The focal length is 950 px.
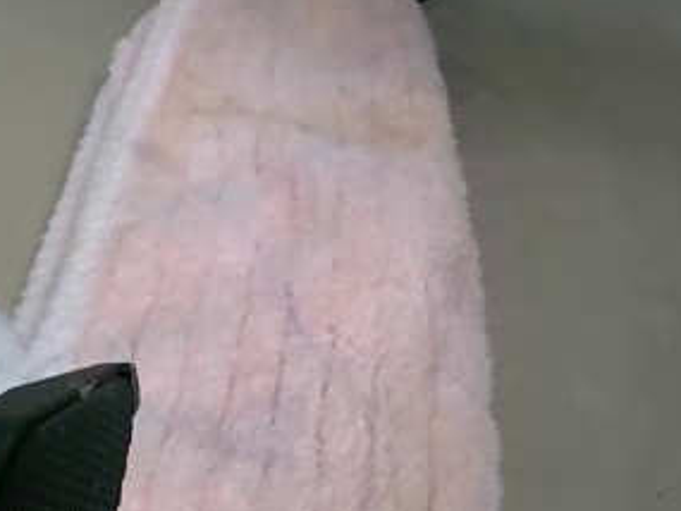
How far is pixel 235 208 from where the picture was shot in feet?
0.820

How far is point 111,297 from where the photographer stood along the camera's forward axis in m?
0.221

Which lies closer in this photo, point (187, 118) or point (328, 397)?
point (328, 397)

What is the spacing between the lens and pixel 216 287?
22.8 centimetres

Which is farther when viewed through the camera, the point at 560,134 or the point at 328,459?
the point at 560,134

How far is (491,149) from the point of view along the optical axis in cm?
29.8

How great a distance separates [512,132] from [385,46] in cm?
5.0

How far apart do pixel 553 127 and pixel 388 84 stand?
0.194 feet

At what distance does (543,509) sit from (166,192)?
12.6 centimetres

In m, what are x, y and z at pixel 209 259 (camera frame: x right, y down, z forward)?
(-0.032, 0.001, 0.235)

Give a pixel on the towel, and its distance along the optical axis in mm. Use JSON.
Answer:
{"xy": [304, 364], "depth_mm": 213}

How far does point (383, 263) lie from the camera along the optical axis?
24.1cm

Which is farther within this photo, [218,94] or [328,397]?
[218,94]

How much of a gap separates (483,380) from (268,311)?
0.174 feet

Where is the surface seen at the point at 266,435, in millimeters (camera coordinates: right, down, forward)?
(-15, 38, 196)

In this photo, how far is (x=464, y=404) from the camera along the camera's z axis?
20.8 cm

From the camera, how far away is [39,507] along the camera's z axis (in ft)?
0.246

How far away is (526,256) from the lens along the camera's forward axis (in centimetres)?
26.0
